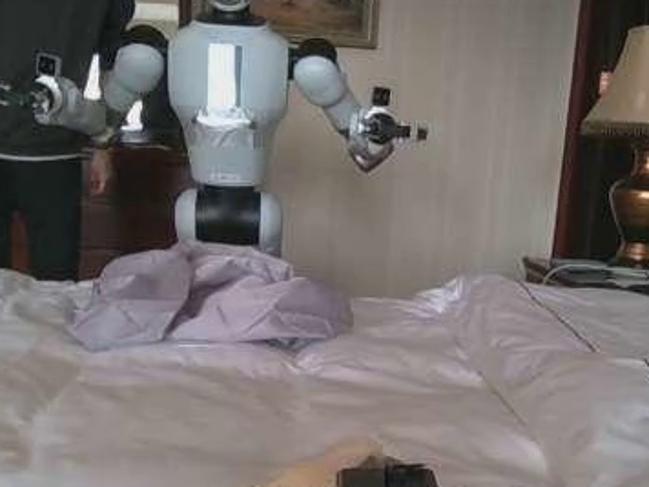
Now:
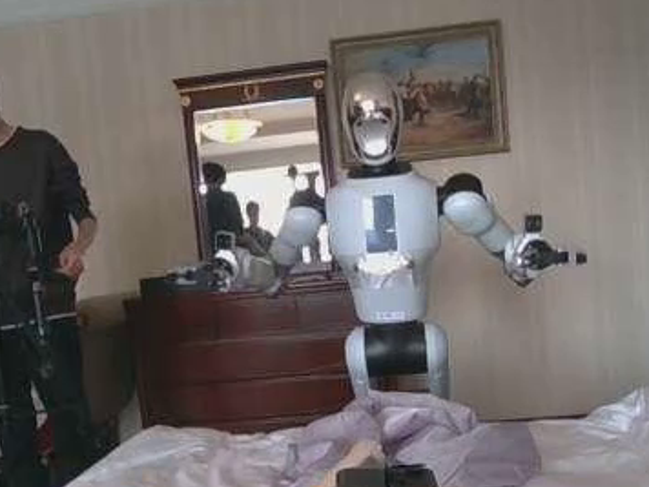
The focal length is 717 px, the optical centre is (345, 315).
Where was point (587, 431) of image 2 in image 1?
[405, 309]
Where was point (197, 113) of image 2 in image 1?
out of view
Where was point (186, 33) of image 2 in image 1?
out of view
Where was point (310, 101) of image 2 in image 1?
out of view
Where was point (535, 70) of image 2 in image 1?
out of view
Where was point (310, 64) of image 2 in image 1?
out of view
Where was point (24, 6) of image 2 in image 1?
out of view
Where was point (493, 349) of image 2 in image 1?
[334, 248]
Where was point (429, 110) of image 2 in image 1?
out of view
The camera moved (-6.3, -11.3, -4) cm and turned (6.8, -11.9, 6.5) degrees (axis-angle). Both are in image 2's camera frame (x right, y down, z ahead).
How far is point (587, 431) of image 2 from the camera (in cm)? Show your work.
Match in image 1: (405, 309)
Lens distortion: small
Corrected for the turn = (405, 309) rotated by (-6.8, 11.9, -6.5) degrees = (564, 380)
Disparity in y = 380 - 431 = -51 px
Pixels from centre = 380 - 315 = 65 px
Depth = (focal length * move down - pixels from centre * move ahead) / disparity = (717 * (-11.3) - 65 * (-4)) / (-51) = (-8102.1 - (-260)) / (-51) = -7842.1 / (-51) = 153.8 cm
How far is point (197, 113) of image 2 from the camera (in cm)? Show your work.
Match in image 1: out of view, so can't triangulate
Depth by eye ≈ 349.4 cm
